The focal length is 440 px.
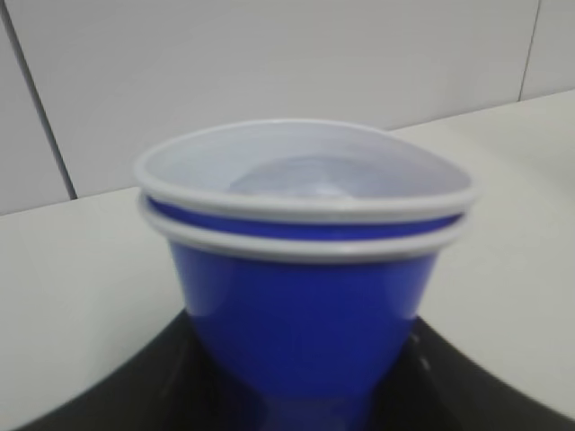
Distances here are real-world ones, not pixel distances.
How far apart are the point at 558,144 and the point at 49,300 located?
0.37 meters

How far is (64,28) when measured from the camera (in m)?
0.27

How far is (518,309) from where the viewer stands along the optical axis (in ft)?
0.69

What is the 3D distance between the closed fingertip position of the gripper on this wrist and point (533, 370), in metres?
0.12

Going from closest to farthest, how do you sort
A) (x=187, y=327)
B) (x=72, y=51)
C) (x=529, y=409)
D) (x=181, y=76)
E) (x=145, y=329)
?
(x=529, y=409) → (x=187, y=327) → (x=145, y=329) → (x=72, y=51) → (x=181, y=76)

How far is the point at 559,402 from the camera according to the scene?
6.72 inches

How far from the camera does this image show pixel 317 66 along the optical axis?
33.6cm

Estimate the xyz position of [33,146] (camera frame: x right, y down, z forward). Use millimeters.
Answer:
(-168, -36, 296)

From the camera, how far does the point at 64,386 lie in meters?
0.19

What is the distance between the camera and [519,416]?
0.06 metres

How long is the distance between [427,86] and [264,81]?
0.485ft

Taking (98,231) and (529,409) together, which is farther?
(98,231)

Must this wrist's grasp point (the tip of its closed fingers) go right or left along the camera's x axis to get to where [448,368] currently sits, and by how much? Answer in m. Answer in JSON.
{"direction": "right", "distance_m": 0.026}

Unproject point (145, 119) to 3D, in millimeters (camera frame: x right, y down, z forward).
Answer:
(-99, -57, 312)

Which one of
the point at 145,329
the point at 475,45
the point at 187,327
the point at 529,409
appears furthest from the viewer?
the point at 475,45

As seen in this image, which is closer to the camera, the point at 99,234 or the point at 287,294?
the point at 287,294

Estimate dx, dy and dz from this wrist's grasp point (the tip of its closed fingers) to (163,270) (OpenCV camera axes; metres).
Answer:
(-0.072, 0.008, 0.131)

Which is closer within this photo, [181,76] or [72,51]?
[72,51]

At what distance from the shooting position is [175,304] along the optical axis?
0.747ft

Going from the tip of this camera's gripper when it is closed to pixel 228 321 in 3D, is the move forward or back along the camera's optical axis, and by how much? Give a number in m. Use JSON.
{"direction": "back", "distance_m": 0.048}

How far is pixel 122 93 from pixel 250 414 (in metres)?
0.26

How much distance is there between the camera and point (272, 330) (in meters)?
0.07

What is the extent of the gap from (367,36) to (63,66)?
213 millimetres

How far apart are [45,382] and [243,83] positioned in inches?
8.71

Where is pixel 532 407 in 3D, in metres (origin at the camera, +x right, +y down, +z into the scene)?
(0.036, 0.030, 0.065)

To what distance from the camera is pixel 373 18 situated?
33.3 cm

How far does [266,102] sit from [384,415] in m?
0.27
